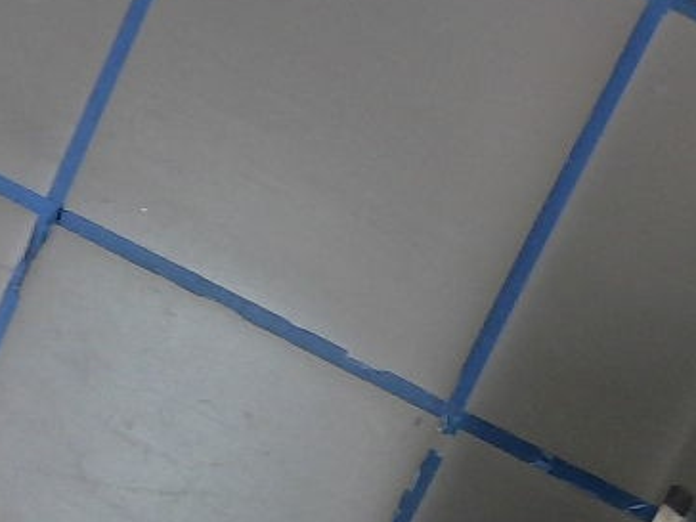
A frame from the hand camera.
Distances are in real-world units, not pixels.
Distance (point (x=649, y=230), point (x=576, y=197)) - 0.040 meters
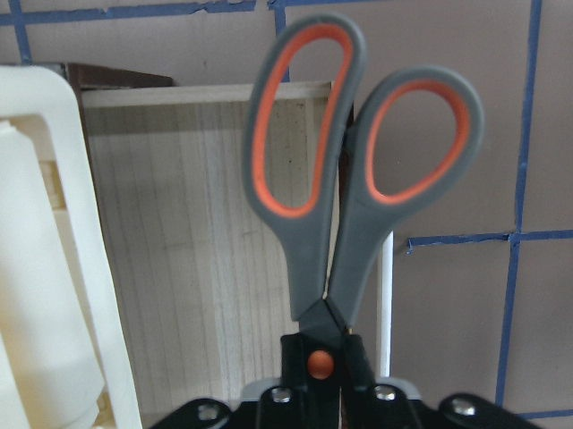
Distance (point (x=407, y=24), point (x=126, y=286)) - 0.338 meters
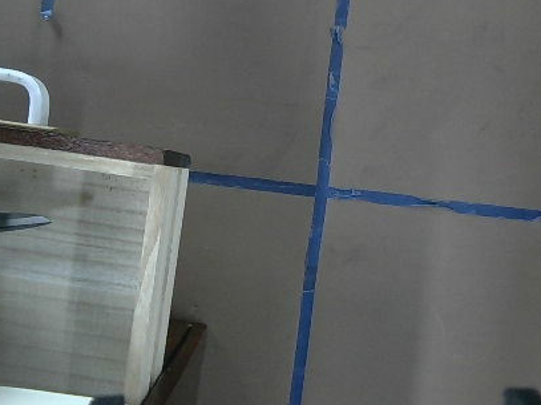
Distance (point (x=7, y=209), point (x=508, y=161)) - 0.379 meters
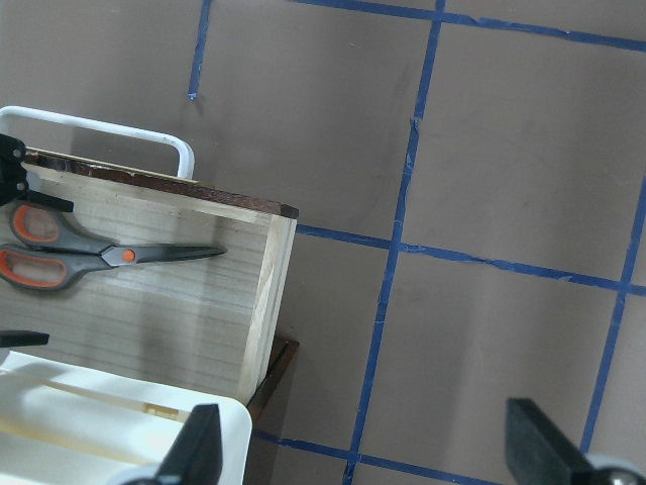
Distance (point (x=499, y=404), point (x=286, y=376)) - 0.231 meters
